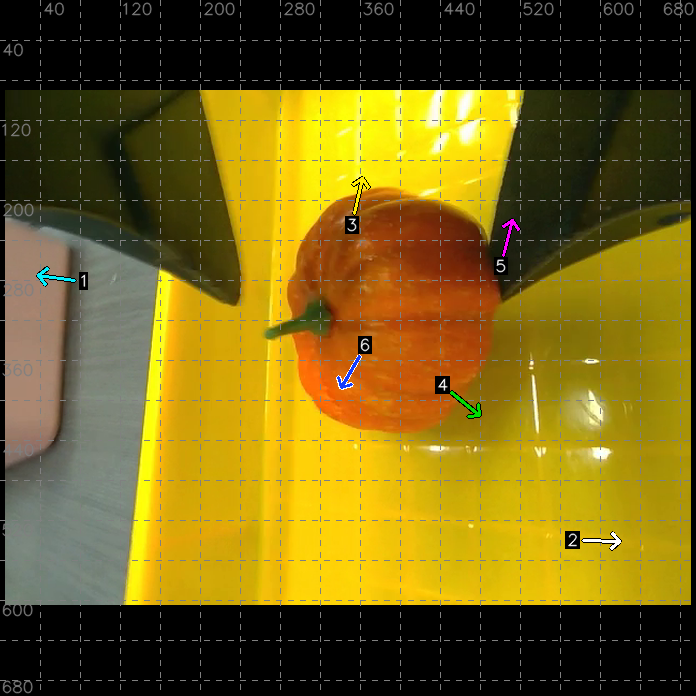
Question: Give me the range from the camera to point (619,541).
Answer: I'd say 0.128m.

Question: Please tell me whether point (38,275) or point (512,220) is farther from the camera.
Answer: My answer is point (38,275).

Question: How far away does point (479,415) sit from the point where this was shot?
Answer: Looks like 0.160m.

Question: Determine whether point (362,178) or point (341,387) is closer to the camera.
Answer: Pretty sure it's point (341,387).

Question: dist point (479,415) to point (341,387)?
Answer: Estimated: 0.062m.

